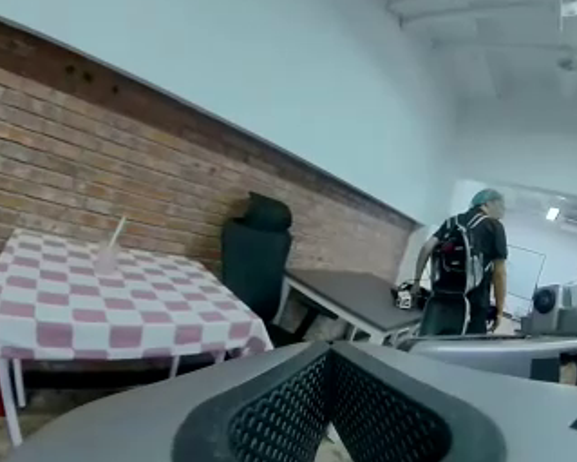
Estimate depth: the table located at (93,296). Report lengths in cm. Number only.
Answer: 71
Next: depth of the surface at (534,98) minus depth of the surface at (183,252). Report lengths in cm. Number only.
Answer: 72
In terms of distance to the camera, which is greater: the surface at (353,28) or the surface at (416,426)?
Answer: surface at (353,28)
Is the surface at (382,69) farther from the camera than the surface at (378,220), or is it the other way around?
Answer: surface at (378,220)
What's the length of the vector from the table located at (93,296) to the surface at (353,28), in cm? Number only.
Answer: 187
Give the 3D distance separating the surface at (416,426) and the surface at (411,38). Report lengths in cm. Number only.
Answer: 258
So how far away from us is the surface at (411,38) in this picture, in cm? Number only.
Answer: 179
